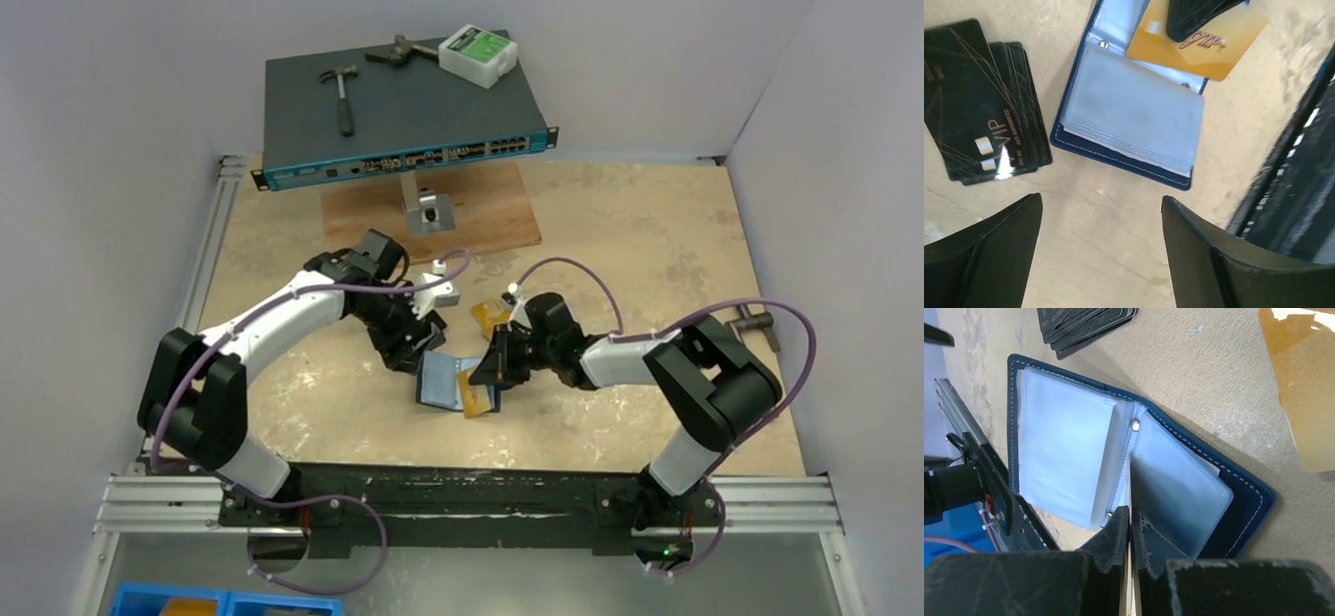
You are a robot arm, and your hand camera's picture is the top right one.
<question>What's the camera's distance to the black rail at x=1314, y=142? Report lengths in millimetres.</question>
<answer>272 mm.</answer>
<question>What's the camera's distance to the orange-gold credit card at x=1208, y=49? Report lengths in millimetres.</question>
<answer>197 mm.</answer>
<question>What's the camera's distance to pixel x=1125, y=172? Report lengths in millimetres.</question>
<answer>228 mm.</answer>
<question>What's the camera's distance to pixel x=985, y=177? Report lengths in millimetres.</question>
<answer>185 mm.</answer>
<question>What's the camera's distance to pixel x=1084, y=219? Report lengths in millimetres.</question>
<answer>231 mm.</answer>
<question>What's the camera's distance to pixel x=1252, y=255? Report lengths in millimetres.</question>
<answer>73 mm.</answer>
